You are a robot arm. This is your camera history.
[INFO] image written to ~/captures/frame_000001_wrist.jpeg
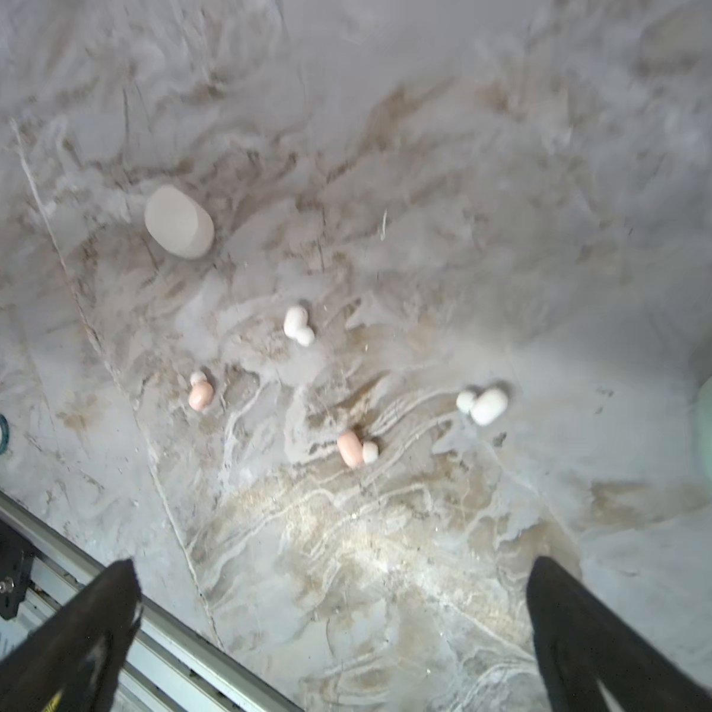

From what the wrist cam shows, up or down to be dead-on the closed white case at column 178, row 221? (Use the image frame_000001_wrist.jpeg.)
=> up
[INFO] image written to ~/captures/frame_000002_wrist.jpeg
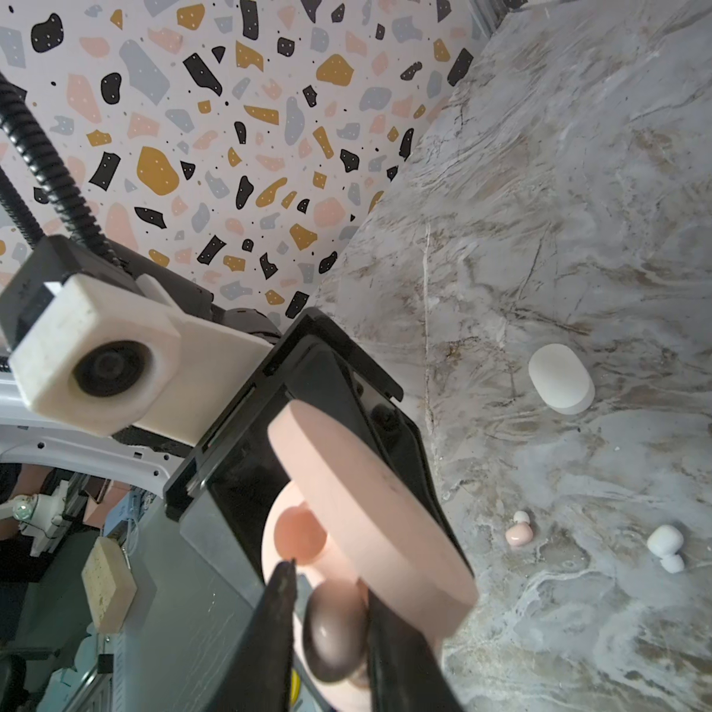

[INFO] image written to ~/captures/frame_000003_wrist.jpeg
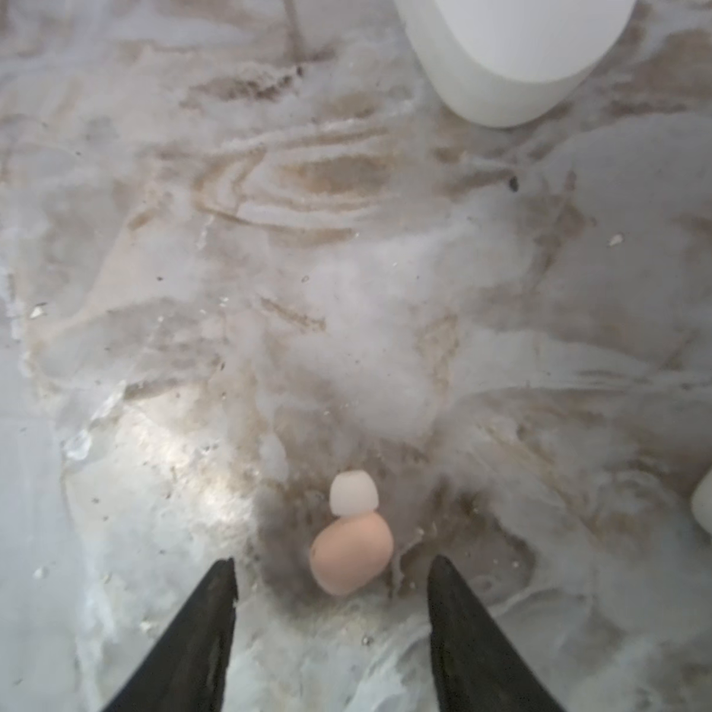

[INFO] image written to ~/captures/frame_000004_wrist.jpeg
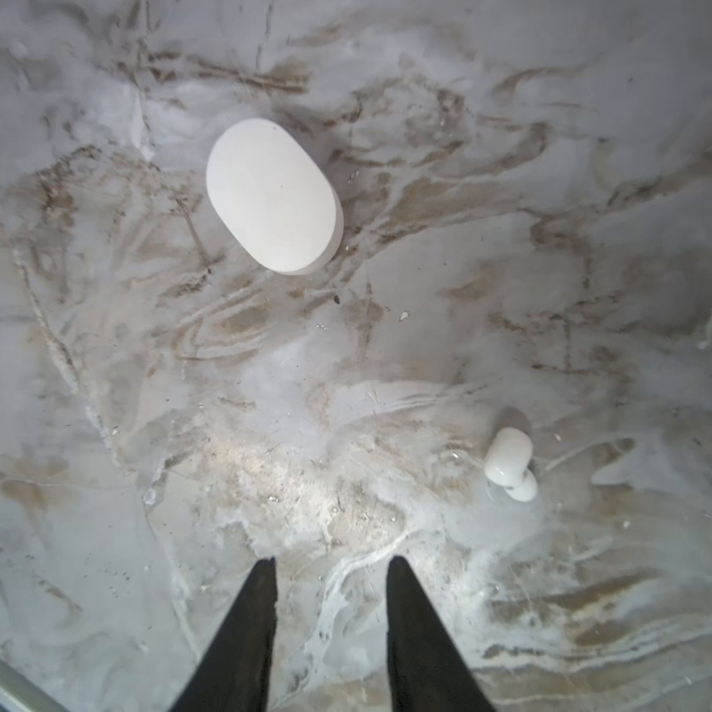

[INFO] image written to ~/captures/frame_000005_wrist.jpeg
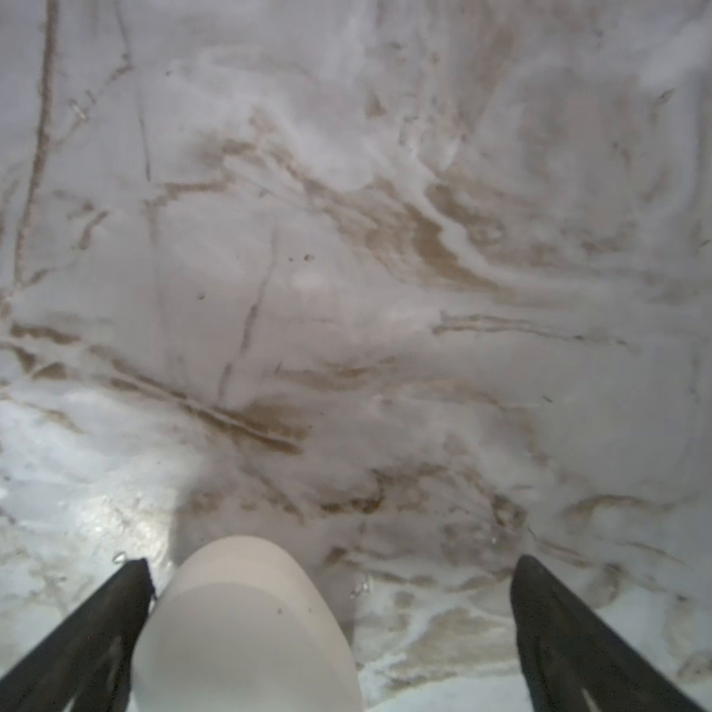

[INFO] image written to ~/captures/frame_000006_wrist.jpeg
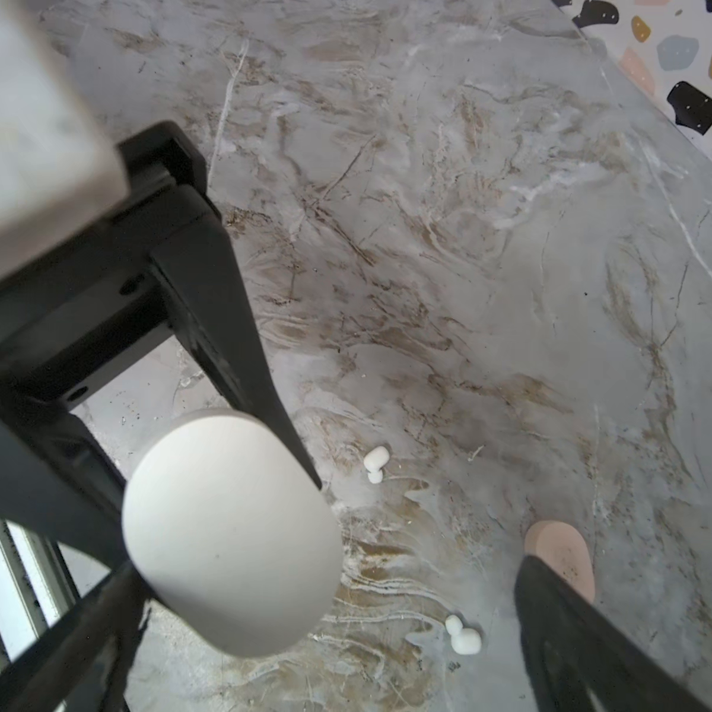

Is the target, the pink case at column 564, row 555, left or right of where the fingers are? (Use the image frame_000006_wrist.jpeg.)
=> right
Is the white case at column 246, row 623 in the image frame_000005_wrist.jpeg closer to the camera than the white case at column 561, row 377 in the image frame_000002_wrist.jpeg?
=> yes
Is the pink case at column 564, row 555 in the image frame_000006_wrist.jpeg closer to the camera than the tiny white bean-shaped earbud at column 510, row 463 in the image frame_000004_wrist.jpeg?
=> no
